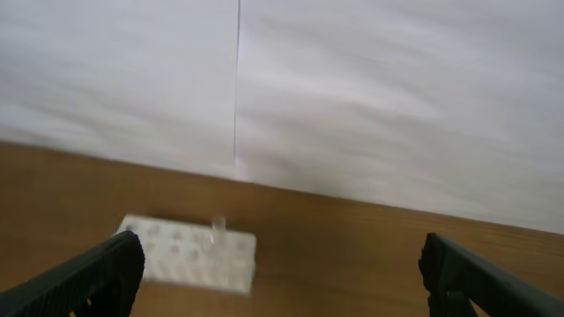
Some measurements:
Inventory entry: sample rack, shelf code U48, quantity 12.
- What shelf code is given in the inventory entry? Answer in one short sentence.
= The shelf code is U48.
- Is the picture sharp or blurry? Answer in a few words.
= Blurry and soft overall.
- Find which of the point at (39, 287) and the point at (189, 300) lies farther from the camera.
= point at (189, 300)
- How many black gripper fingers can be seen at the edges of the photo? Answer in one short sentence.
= There are two black gripper fingers.
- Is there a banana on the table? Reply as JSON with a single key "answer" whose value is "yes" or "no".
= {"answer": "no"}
